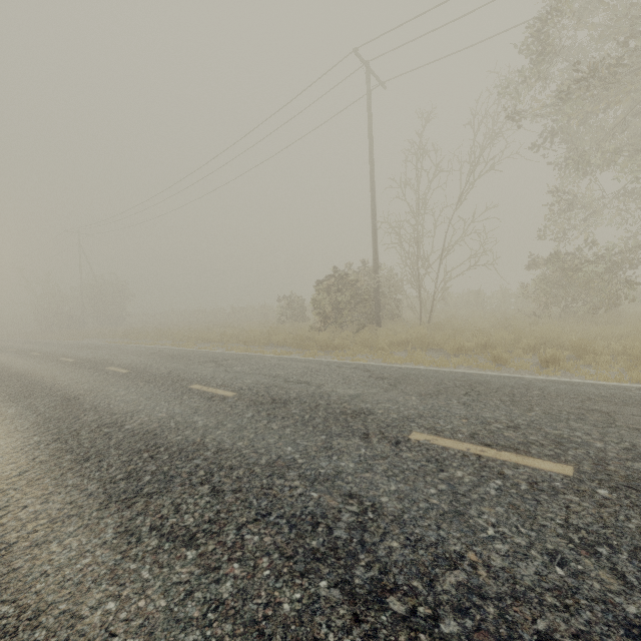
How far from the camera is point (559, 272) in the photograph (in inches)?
517

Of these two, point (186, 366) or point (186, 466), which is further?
point (186, 366)

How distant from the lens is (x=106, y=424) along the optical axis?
5086 millimetres

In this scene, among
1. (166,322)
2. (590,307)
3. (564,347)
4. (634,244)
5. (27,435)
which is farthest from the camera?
(166,322)

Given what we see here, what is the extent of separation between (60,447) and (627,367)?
9876 millimetres

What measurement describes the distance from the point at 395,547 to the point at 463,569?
427 millimetres

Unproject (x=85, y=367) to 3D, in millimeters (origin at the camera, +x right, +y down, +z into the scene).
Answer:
(-7712, 1529, 10523)

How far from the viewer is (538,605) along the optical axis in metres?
1.72

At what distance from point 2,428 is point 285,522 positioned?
5884mm

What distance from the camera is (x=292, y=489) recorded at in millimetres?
2934

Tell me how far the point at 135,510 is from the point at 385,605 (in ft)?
7.53

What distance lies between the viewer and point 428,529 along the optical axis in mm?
2311

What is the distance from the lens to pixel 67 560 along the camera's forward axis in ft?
7.85

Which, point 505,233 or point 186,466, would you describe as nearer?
point 186,466

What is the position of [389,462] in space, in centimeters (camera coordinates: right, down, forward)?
(69, 143, 323)

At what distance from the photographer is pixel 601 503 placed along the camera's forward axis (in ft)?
7.91

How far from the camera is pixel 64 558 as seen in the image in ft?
7.92

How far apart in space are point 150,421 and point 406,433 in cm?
387

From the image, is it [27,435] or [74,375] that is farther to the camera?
[74,375]

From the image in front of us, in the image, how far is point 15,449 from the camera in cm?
451

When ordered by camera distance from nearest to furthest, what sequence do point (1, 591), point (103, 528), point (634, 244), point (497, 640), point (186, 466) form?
point (497, 640)
point (1, 591)
point (103, 528)
point (186, 466)
point (634, 244)

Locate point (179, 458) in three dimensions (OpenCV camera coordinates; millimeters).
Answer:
(-1641, 1606, 3738)

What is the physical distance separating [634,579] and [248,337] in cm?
1542
